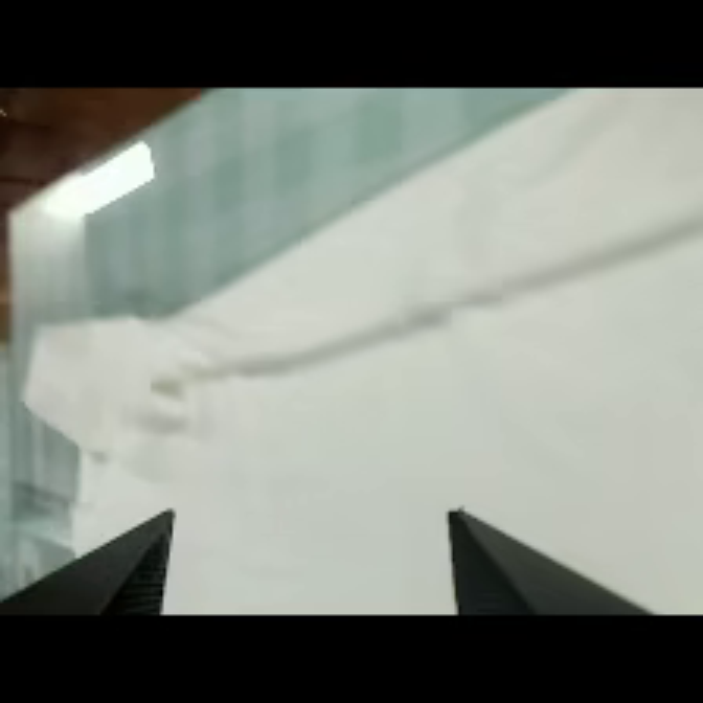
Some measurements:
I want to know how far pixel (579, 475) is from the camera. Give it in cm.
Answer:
Roughly 30.6 centimeters from the viewpoint.
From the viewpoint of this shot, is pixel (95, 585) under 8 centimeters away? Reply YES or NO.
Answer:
NO
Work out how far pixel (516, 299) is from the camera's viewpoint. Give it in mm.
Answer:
It's roughly 329 millimeters from the lens.
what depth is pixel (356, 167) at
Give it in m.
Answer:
I'd estimate 0.414 meters.
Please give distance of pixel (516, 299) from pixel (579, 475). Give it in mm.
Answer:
Somewhere around 83 millimeters.
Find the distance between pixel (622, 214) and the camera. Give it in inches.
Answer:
I'd say 11.3 inches.
